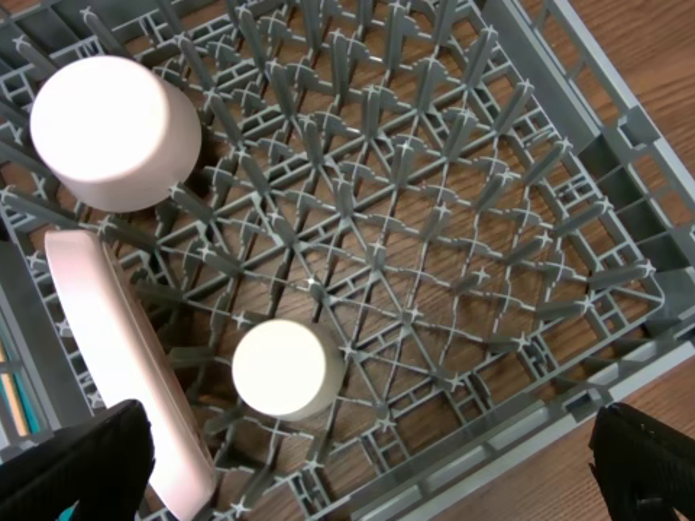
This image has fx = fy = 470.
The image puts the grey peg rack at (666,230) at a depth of fourteen inches.
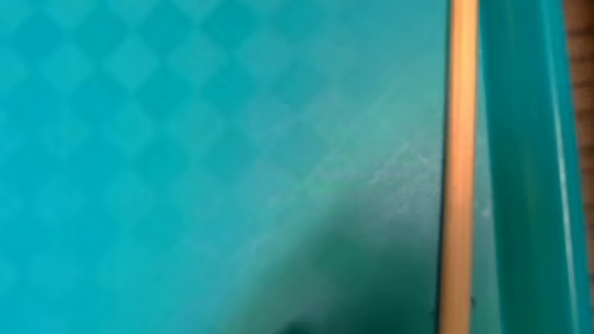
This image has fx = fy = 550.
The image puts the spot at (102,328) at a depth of six inches.
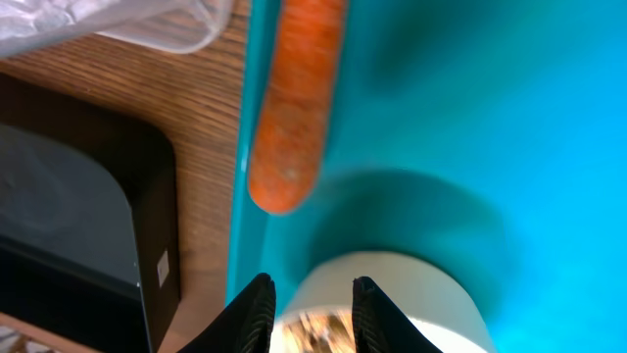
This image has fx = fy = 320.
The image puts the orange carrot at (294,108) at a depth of four inches.
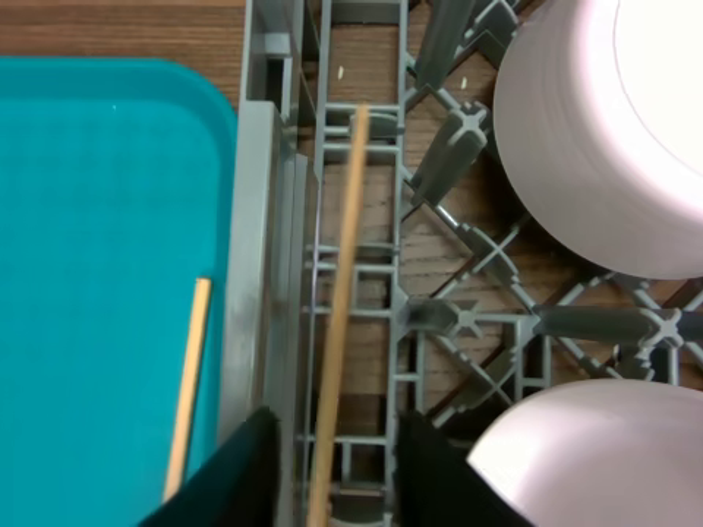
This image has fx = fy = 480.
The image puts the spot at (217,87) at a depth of nine inches.
